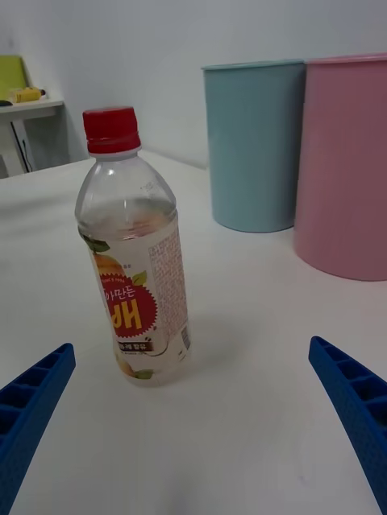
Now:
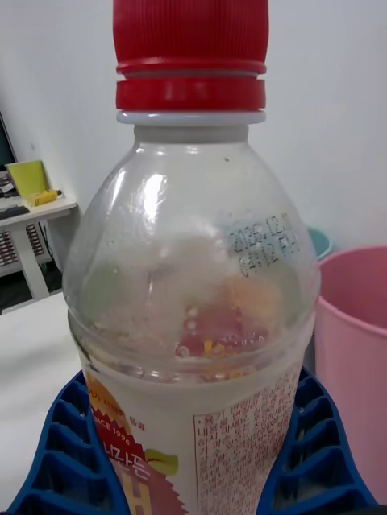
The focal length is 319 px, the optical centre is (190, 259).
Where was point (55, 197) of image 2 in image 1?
[38, 97]
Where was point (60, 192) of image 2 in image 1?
[43, 92]
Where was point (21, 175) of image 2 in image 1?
out of view
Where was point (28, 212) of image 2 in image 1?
[11, 105]
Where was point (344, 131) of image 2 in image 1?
out of view
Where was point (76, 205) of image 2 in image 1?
[63, 104]
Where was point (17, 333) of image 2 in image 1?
[12, 191]
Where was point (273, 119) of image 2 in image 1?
out of view
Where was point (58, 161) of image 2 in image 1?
[42, 52]
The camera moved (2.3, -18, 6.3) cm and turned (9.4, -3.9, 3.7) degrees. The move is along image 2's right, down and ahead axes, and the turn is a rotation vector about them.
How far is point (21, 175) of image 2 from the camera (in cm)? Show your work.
Match in image 1: out of view, so can't triangulate
Depth ≈ 198.6 cm
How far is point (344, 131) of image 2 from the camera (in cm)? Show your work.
Match in image 1: out of view, so can't triangulate
Depth ≈ 36.2 cm
